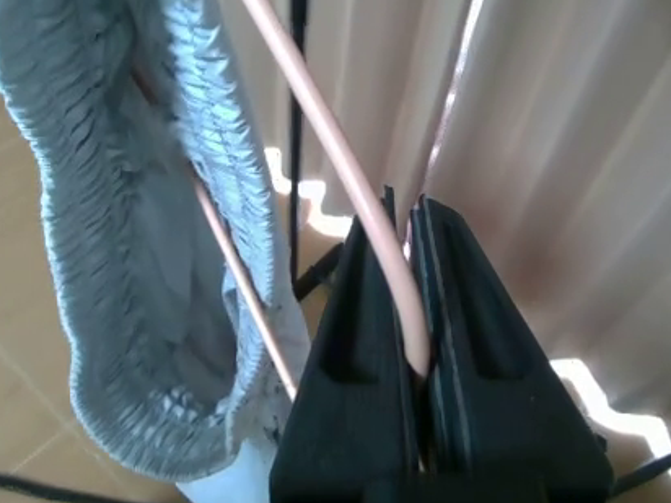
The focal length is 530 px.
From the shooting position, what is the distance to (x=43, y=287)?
51.12 inches

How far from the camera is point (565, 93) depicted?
758 millimetres

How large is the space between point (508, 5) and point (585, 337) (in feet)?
2.272

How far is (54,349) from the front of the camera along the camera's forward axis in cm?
121.8

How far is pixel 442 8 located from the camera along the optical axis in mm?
812

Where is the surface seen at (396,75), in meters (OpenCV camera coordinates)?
(0.120, -0.337, 0.998)

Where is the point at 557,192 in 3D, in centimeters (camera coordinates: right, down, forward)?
(38.4, -10.1, 88.1)

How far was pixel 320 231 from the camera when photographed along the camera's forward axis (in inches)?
57.53

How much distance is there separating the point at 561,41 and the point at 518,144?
19.7 cm

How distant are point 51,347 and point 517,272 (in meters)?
1.039

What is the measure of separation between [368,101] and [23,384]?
95.4cm

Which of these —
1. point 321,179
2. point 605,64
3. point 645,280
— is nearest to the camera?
point 605,64

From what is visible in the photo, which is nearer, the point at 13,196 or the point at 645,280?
the point at 645,280

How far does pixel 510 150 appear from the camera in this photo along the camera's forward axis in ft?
2.948

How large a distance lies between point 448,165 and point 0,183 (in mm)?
1208

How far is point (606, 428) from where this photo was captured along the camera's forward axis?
1.135 m

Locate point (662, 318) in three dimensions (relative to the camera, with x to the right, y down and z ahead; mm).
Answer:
(588, 120, 908)

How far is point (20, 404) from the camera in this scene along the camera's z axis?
115.1cm

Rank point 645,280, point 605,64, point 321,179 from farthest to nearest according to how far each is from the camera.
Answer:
point 321,179 → point 645,280 → point 605,64

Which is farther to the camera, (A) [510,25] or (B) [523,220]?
(B) [523,220]

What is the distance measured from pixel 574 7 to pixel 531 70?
0.381ft

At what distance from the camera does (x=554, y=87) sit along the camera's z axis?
2.516 feet

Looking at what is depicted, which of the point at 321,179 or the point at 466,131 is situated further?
the point at 321,179
